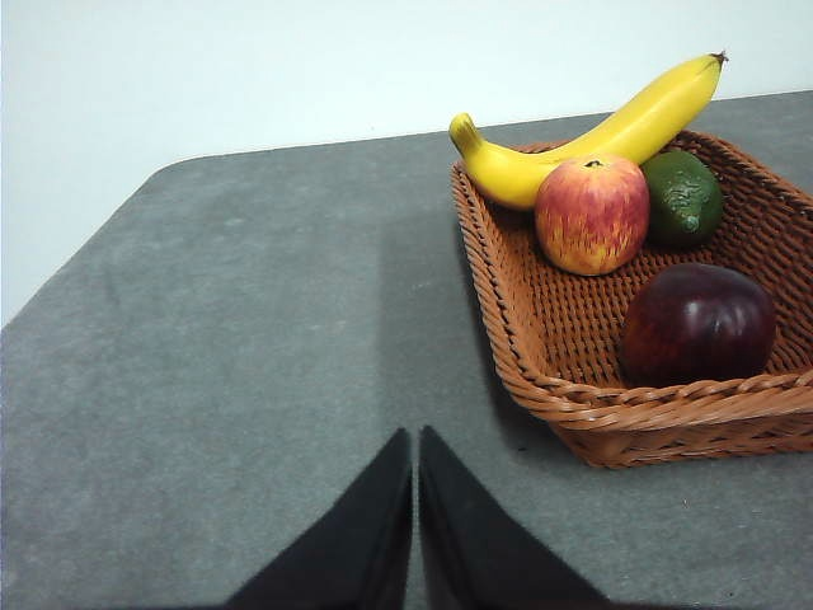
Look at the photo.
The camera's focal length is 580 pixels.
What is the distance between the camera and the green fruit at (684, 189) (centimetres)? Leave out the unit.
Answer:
35.8
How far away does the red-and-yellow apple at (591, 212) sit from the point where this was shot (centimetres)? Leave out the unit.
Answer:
33.7
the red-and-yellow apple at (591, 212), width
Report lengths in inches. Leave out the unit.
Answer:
2.6
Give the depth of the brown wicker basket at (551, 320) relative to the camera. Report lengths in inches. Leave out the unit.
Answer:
13.2
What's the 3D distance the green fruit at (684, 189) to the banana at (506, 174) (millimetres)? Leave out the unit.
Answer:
110
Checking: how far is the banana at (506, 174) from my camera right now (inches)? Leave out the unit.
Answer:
15.2
